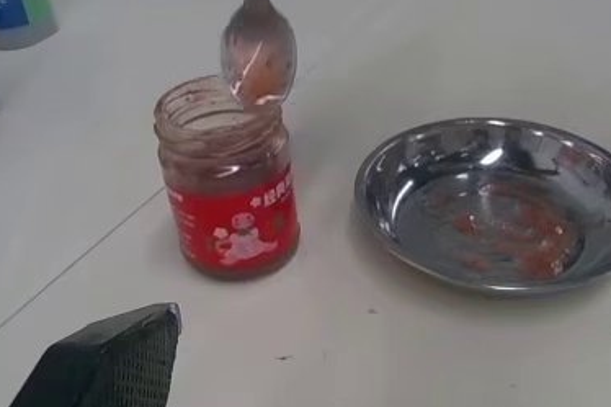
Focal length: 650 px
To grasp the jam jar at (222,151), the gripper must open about 5 cm.
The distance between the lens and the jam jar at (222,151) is 26 cm.
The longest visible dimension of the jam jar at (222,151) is 9 cm.
